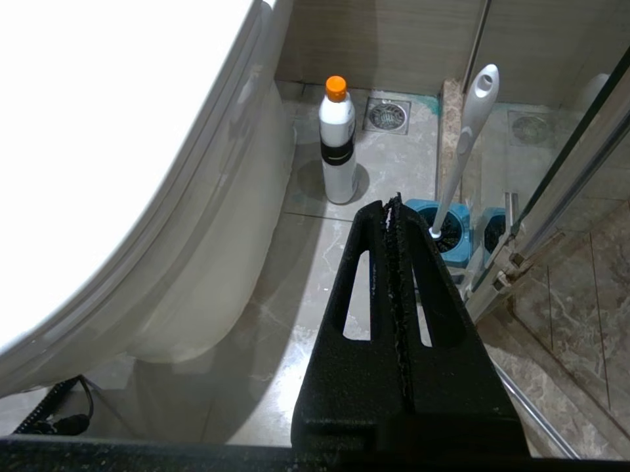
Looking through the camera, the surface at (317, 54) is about 35.7 in away.
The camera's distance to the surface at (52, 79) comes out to 15.9 in.
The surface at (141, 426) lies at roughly 27.0 in from the camera.
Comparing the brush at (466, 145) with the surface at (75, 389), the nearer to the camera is the brush at (466, 145).
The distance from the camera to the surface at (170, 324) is 23.2 in.
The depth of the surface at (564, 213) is 12.1 in.
